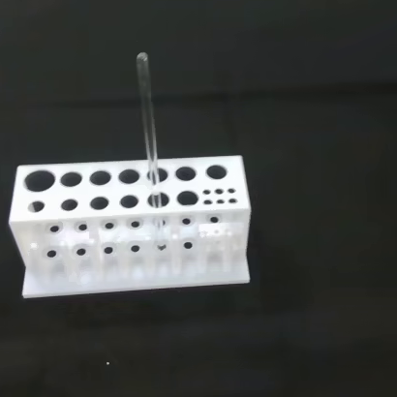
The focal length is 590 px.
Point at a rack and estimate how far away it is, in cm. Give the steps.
Position in the image: (127, 229)
Edges: (12, 230), (250, 214)
Size in the image = √((250 − 12)² + (230 − 214)²) = 239 px
True size ≈ 22.8 cm
Depth = focal length × true size ÷ size in the image = 590 × 22.8 ÷ 239 = 56.3 cm
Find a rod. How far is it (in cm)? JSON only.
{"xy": [147, 131], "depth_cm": 52.2}
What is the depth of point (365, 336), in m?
0.584
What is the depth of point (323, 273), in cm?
62.9
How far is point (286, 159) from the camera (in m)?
0.736
